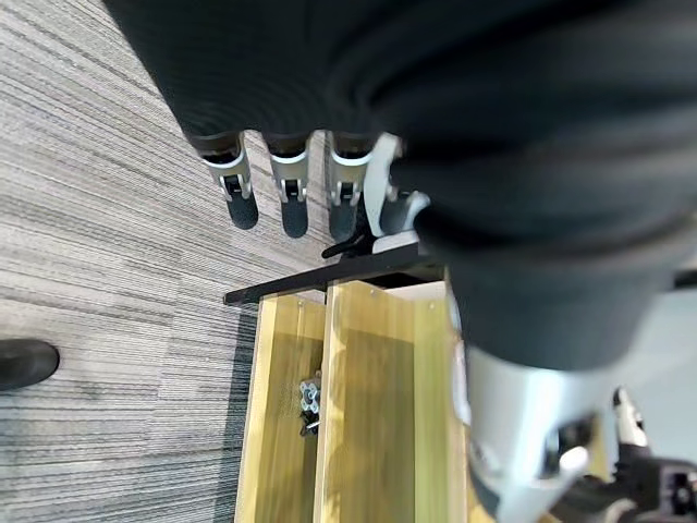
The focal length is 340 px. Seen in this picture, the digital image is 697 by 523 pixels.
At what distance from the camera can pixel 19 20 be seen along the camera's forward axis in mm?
498

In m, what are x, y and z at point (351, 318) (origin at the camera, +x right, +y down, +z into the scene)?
(-0.009, 0.056, 0.528)

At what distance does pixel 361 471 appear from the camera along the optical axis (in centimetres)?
50.2

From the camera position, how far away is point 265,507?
1.925ft

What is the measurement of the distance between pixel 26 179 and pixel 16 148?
0.045 metres

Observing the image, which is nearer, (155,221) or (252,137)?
(155,221)

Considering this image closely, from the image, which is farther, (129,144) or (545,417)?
(129,144)

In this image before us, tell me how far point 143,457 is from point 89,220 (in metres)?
0.390

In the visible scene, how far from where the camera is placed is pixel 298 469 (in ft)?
2.113

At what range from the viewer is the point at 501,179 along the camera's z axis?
0.174 feet

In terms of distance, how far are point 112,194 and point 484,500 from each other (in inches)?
26.74

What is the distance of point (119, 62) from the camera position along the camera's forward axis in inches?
23.57

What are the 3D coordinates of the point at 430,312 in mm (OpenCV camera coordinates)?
(131, 53, 607)

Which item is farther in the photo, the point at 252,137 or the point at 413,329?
the point at 252,137

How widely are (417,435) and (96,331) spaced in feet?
1.783

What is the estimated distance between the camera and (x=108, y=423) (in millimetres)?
526

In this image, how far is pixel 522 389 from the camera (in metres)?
0.073

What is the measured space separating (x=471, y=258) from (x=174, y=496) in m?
0.714

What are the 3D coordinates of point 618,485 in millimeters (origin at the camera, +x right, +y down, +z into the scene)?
(235, 183, 306)

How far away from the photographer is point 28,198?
0.490m

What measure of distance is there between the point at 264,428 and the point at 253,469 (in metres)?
0.064

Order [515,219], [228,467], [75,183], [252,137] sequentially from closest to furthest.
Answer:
[515,219] < [75,183] < [228,467] < [252,137]

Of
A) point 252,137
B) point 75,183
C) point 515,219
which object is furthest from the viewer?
point 252,137
